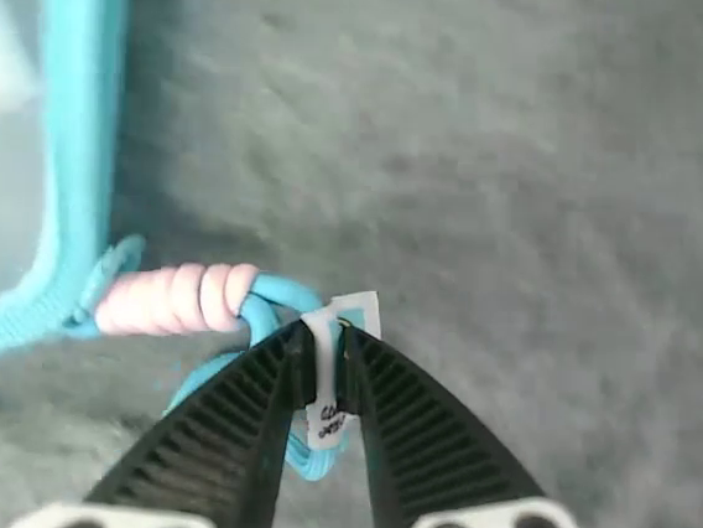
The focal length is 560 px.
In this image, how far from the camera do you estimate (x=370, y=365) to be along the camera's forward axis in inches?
4.70

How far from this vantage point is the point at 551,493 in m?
0.16

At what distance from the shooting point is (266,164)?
0.474 feet

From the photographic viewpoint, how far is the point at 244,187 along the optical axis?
0.476 feet

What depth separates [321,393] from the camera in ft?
0.43

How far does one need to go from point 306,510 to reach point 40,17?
0.14m

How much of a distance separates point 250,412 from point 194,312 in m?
0.04

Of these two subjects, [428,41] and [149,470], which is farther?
[428,41]

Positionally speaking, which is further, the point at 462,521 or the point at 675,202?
the point at 675,202

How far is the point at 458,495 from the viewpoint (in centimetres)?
8.4

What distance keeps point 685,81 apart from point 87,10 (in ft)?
0.47

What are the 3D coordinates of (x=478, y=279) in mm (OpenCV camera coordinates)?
(34, 4, 150)

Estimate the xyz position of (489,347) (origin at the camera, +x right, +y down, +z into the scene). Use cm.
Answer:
(3.8, 2.3, 15.3)

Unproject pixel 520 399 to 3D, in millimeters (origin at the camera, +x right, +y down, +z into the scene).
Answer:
(47, 38, 155)

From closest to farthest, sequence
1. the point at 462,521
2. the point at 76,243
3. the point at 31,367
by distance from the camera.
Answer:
the point at 462,521 < the point at 76,243 < the point at 31,367

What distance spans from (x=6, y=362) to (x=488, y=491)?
0.13 metres

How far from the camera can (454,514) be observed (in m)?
0.08

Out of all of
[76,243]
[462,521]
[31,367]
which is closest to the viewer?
[462,521]

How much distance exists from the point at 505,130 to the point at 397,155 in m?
0.03

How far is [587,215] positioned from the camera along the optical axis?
14.7 centimetres

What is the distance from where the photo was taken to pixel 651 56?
0.462ft
